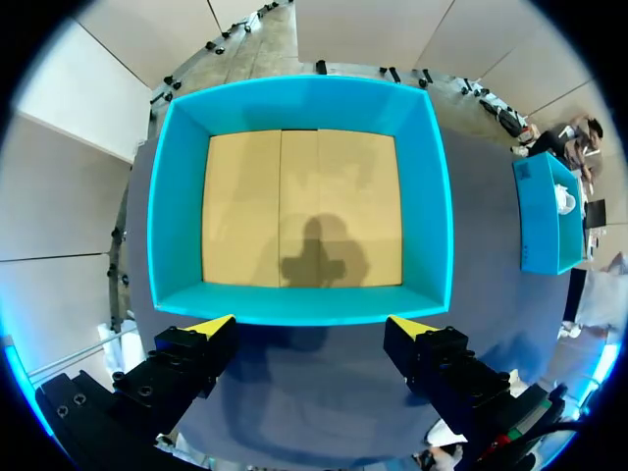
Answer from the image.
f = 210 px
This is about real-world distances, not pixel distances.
Measured point to point, the spot at (419, 103) and the spot at (272, 243) are thirteen inches apart.
Measured point to point, the spot at (444, 221) and the spot at (180, 160) are fifteen inches apart.
Measured point to point, the spot at (260, 410) and the spot at (487, 269) are twenty-four inches apart.
Comparing the spot at (419, 103) with the spot at (272, 243), the object at greater depth is the spot at (272, 243).
The camera sees the spot at (243, 164) at a depth of thirteen inches.
